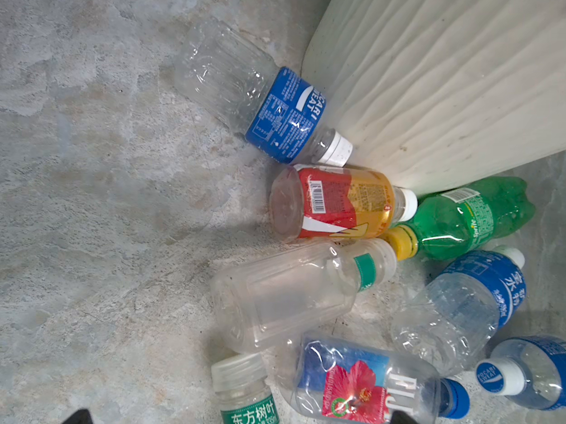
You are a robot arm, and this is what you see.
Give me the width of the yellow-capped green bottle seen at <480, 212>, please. Around 5.5 cm, I'd say.
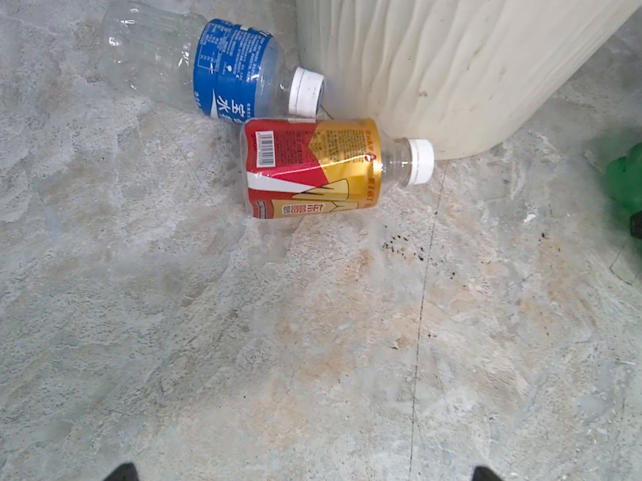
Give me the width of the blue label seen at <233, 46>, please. Around 4.6 cm, I'd say.
